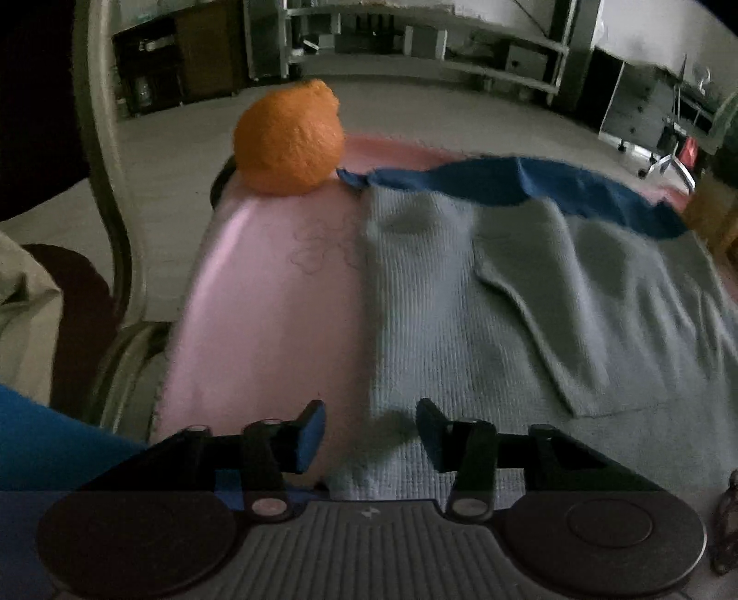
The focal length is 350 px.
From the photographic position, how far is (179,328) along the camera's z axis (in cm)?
19.4

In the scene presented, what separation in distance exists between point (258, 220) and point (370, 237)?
96 mm

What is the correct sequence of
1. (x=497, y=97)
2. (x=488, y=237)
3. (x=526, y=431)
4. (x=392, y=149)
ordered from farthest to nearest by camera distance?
(x=497, y=97)
(x=392, y=149)
(x=488, y=237)
(x=526, y=431)

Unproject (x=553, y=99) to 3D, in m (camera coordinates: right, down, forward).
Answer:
(1.145, -1.438, 1.597)

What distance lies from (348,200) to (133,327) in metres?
0.19

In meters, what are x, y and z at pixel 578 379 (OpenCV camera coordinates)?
(0.127, 0.033, 0.184)

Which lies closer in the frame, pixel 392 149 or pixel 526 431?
pixel 526 431

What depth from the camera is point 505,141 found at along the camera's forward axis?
1.26m

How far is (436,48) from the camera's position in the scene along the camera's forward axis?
140.5 centimetres

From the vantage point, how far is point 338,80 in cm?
161.7

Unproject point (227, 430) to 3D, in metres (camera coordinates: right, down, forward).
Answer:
(-0.075, 0.054, 0.160)

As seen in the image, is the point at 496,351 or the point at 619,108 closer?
the point at 496,351

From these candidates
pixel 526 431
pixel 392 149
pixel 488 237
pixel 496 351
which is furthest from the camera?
pixel 392 149

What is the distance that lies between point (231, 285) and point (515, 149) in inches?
55.99

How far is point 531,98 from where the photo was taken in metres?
1.69

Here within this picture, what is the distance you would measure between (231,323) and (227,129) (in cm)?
147.9

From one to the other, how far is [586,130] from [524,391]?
7.307ft

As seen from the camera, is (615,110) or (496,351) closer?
(496,351)

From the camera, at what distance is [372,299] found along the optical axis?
0.20 meters

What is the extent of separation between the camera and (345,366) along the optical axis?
0.19 meters

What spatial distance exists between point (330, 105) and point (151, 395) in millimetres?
264

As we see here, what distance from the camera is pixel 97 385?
5.94 inches

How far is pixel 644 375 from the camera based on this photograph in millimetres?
187
